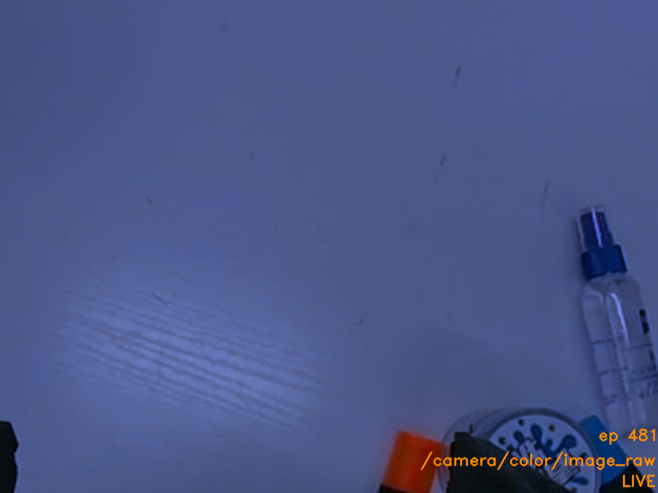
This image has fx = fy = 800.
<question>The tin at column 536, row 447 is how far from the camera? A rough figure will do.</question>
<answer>About 390 millimeters</answer>
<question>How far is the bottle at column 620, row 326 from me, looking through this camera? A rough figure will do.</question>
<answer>About 439 millimeters</answer>
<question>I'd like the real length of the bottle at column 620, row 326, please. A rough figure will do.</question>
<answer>About 130 millimeters</answer>
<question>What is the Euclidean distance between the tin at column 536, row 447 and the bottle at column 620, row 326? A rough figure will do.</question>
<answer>About 101 millimeters</answer>
